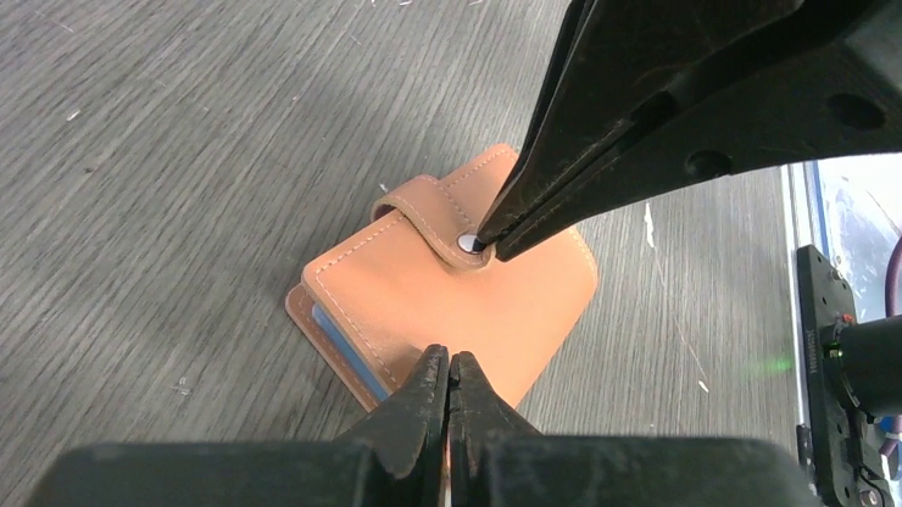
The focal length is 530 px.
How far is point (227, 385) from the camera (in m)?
0.138
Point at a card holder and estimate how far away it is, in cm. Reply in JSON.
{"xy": [396, 293], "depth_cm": 15.2}
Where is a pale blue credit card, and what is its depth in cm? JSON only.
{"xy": [321, 317], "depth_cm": 15.1}
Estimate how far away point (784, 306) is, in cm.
36.4
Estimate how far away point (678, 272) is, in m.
0.292
